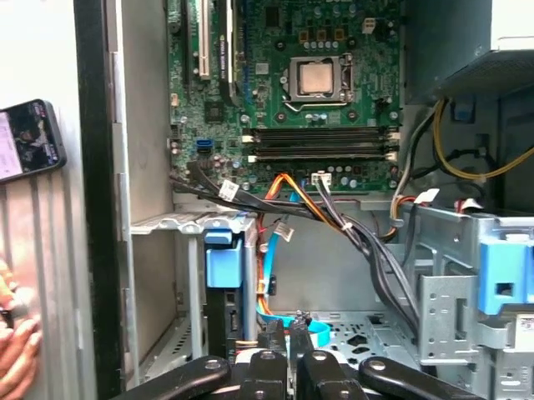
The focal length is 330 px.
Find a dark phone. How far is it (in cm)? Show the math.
Location: (29, 140)
Endpoints: (16, 105), (34, 173)
Span in pixels = sqrt((34 - 16)^2 + (173 - 105)^2) = 70 px
True span ≈ 7.9 cm
Distance from the camera = focal length * true span / span in pixels = 330 * 7.9 / 70 = 37.2 cm
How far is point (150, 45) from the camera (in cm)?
31.3
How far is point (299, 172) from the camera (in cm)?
32.8
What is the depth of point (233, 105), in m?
0.31
